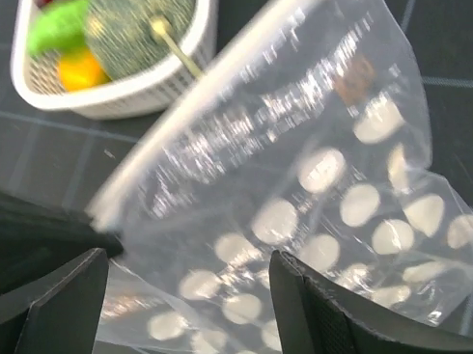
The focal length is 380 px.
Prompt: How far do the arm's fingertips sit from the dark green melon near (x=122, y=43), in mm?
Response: 267 mm

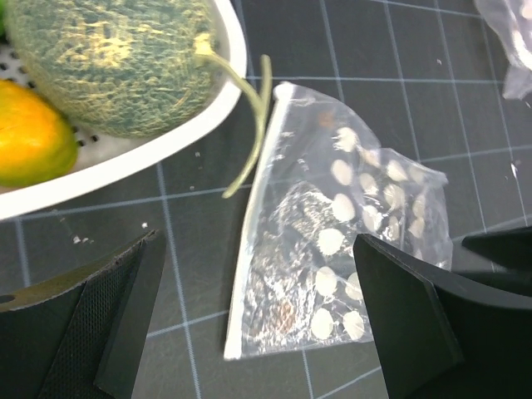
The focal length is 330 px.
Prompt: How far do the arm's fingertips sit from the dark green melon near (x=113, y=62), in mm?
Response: 116 mm

